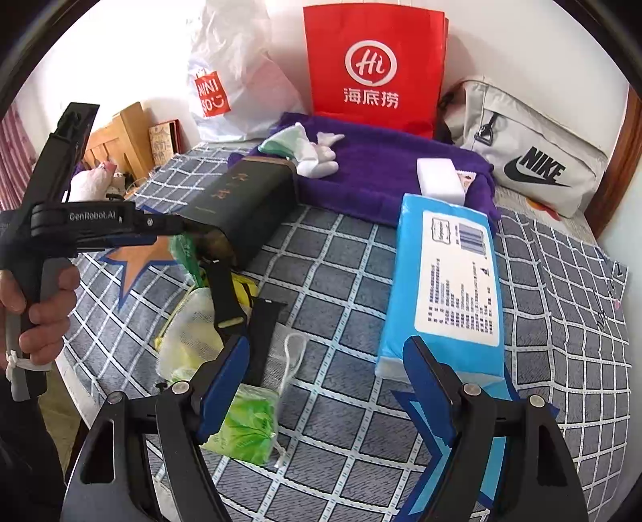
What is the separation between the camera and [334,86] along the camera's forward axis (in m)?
0.34

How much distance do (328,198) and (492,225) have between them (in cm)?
18.2

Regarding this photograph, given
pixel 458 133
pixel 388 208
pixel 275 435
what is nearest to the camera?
pixel 275 435

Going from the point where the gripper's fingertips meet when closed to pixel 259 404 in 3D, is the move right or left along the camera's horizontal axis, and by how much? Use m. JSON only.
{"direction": "left", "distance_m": 0.043}

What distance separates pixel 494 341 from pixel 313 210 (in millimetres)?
234

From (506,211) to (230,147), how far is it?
0.49 metres

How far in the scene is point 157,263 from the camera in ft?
0.82

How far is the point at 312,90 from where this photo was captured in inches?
14.31

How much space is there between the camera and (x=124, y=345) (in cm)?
18.8

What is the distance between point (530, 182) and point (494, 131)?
10.5cm

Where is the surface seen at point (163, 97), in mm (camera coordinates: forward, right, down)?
(539, -555, -597)

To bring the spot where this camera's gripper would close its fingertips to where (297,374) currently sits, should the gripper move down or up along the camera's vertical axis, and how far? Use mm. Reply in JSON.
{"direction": "down", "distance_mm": 41}

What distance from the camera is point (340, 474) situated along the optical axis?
0.432ft

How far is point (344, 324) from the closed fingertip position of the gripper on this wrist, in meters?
0.08

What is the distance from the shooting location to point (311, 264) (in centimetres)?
24.1

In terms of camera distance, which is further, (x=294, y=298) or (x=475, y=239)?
(x=294, y=298)

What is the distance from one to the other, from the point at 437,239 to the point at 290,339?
141 millimetres

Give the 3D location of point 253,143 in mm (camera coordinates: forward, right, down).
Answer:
(421, -143, -255)

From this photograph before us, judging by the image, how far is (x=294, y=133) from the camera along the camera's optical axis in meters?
0.30

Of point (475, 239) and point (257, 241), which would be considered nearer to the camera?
point (475, 239)

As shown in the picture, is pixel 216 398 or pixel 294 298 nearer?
pixel 216 398

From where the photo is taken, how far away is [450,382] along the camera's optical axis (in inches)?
2.95

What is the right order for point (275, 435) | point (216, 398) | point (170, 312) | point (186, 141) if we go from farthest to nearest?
point (186, 141)
point (170, 312)
point (275, 435)
point (216, 398)

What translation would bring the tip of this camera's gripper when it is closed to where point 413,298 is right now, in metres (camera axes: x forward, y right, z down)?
(0.022, 0.055, -0.020)

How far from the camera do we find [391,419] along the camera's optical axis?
0.499 feet

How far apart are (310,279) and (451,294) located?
0.416 ft

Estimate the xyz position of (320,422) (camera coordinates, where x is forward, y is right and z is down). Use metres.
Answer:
(0.155, -0.004, 0.107)
